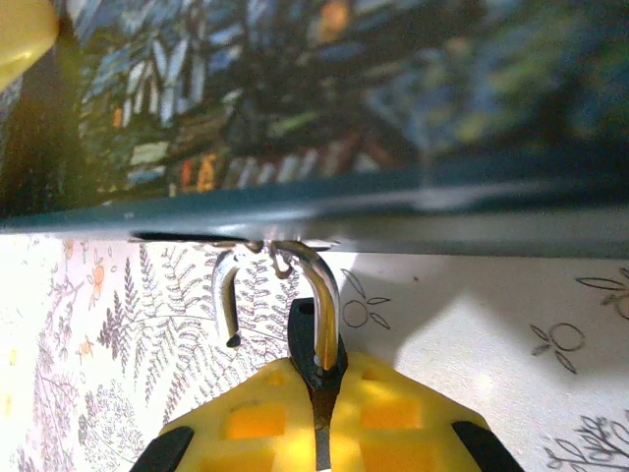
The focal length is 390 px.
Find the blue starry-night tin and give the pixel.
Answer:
[296, 98]

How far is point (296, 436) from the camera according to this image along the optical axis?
0.061m

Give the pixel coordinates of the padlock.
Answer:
[313, 339]

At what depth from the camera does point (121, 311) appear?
0.203 m

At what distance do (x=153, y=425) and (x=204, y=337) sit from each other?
0.055 metres

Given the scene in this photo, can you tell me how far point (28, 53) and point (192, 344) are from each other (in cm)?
12.0

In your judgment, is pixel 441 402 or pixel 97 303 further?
pixel 97 303

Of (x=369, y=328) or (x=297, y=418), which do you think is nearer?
(x=297, y=418)

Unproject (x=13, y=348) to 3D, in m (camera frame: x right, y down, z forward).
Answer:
(-0.255, 0.094, 0.318)

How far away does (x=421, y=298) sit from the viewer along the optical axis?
9.9 cm

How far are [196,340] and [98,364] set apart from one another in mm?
95

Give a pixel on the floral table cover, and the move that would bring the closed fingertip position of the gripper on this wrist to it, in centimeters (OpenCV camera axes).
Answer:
(491, 344), offset (3.9, -1.1, -0.6)

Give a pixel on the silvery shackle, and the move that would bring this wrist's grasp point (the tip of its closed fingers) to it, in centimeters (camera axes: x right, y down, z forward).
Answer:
(326,289), offset (0.1, -2.3, -0.2)

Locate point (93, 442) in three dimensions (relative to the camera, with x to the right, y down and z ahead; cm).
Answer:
(-12.1, 11.2, 20.6)

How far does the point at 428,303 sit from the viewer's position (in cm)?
9.8

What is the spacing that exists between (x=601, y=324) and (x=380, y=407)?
1.84 inches

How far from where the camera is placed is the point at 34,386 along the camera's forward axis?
0.899ft

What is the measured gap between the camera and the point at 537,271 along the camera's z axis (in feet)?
0.272

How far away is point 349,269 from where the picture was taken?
114 millimetres

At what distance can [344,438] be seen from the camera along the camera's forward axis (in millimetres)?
60
